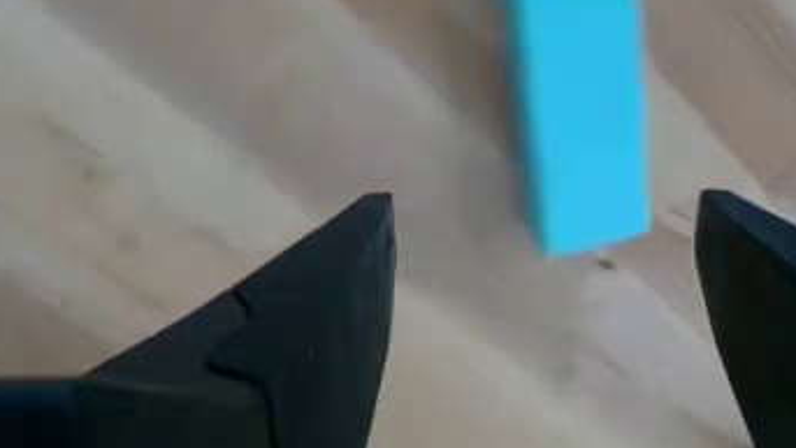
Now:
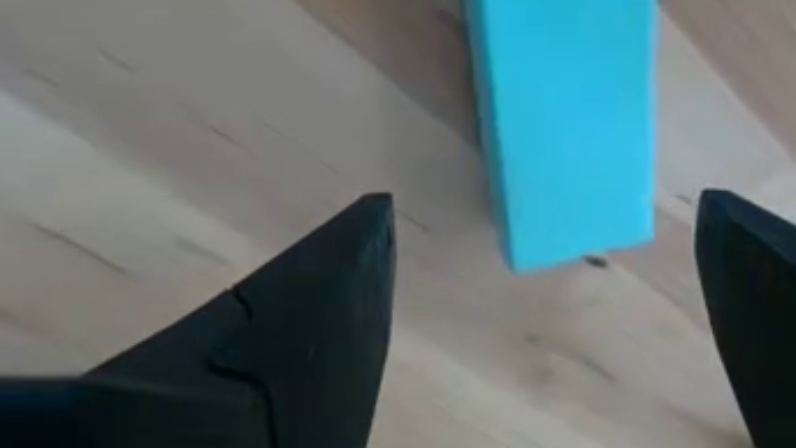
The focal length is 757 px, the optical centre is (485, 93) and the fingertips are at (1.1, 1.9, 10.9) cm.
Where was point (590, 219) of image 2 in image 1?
[605, 213]
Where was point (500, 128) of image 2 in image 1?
[537, 150]
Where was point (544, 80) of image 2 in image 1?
[571, 103]
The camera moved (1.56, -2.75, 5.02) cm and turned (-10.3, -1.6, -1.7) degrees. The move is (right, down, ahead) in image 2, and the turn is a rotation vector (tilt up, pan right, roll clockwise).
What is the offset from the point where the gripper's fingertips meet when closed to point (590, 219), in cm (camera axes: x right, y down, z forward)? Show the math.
Match in image 1: (605, 213)
Lens distortion: small
With the camera's turn undone = (605, 213) rotated by (10.3, 1.6, 1.7) degrees = (624, 80)
Shift in y = 80 - 219 = -139 px
Pixels from centre = 80 - 93 = -13 px
Depth = (focal length * move down - pixels from centre * move ahead) / shift = (757 * (-2.75) - (-13) * 5.02) / (-139) = (-2081.75 - (-65.26)) / (-139) = -2016.49 / (-139) = 14.5 cm
Right of the camera = (x - centre x) * depth / focal length = (590 - 485) * 14.5 / 757 = 2.0 cm
Down from the camera = (y - centre y) * depth / focal length = (219 - 93) * 14.5 / 757 = 2.4 cm
From the fingertips = (right, down, depth) - fingertips = (2.0, 2.4, 14.5) - (1.1, 1.9, 10.9) = (0.9, 0.5, 3.6) cm
Between the fingers? no
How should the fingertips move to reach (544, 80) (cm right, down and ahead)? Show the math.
Match in image 1: (571, 103)
Lens distortion: small
With the camera's turn undone = (571, 103) rotated by (10.3, 1.6, 1.7) degrees = (596, -32)
Shift in y = -32 - 80 = -112 px
Pixels from centre = -32 - 93 = -125 px
Depth = (focal length * move down - pixels from centre * move ahead) / shift = (757 * (-2.75) - (-125) * 5.02) / (-112) = (-2081.75 - (-627.5)) / (-112) = -1454.25 / (-112) = 13.0 cm
Right of the camera = (x - centre x) * depth / focal length = (544 - 485) * 13.0 / 757 = 1.0 cm
Down from the camera = (y - centre y) * depth / focal length = (80 - 93) * 13.0 / 757 = -0.2 cm
From the fingertips = (right, down, depth) - fingertips = (1.0, -0.2, 13.0) - (1.1, 1.9, 10.9) = (-0.1, -2.1, 2.1) cm
Between the fingers? no
